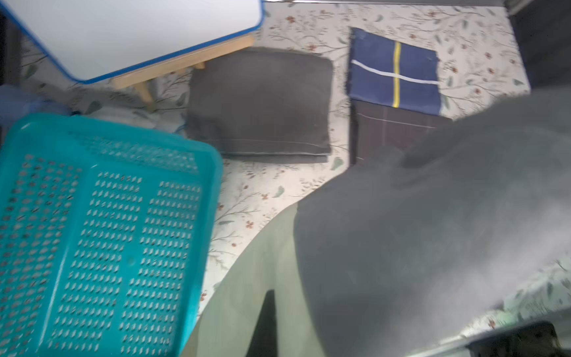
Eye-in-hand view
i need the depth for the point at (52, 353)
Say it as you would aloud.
three hundred twenty-three millimetres
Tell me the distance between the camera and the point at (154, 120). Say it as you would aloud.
four hundred two millimetres
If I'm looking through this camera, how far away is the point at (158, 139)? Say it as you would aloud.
two hundred ninety-eight millimetres
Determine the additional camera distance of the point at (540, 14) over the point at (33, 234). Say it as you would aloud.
two hundred seventy-nine millimetres
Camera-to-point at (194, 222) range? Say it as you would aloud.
three hundred eighty-four millimetres
